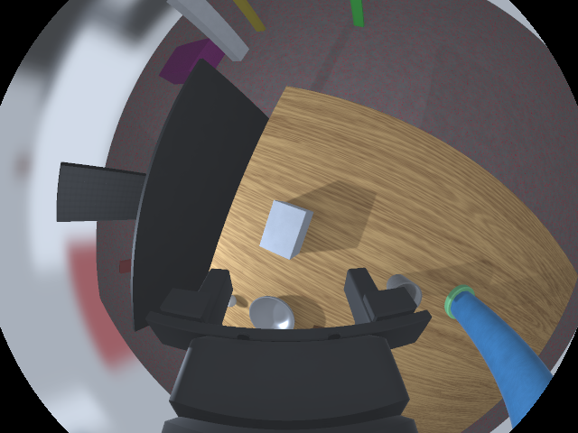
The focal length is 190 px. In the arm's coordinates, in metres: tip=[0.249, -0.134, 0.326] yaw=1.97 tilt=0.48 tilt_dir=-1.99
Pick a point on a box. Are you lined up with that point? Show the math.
Box: at (285, 229)
Where the gripper would land: (337, 231)
Error right in the image ≈ -0.099 m
Error up in the image ≈ 0.007 m
Image right, in the arm's axes = (cos(yaw), sin(yaw)) = (cos(1.97), sin(1.97)) = (-0.389, 0.921)
Image up, in the arm's axes = (-sin(yaw), cos(yaw)) = (-0.921, -0.389)
Move = error right × image right + error up × image up = -0.099 × (-0.389, 0.921) + 0.007 × (-0.921, -0.389) = (0.032, -0.094) m
Goal = tip + move = (0.249, -0.134) + (0.032, -0.094) = (0.281, -0.228) m
Distance to move = √(0.032² + (-0.094)²) = 0.099 m
Lined up (within 0.02 m)? 0.099 ≥ 0.02, so no
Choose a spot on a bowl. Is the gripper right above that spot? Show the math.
Bowl: at (271, 313)
Where the gripper would land: (337, 231)
Error right in the image ≈ -0.168 m
Error up in the image ≈ -0.235 m
Image right, in the arm's axes = (cos(yaw), sin(yaw)) = (cos(1.97), sin(1.97)) = (-0.389, 0.921)
Image up, in the arm's axes = (-sin(yaw), cos(yaw)) = (-0.921, -0.389)
Move = error right × image right + error up × image up = -0.168 × (-0.389, 0.921) + (-0.235) × (-0.921, -0.389) = (0.282, -0.063) m
Goal = tip + move = (0.249, -0.134) + (0.282, -0.063) = (0.531, -0.197) m
Distance to move = √(0.282² + (-0.063)²) = 0.289 m
Lined up (within 0.02 m)? 0.289 ≥ 0.02, so no
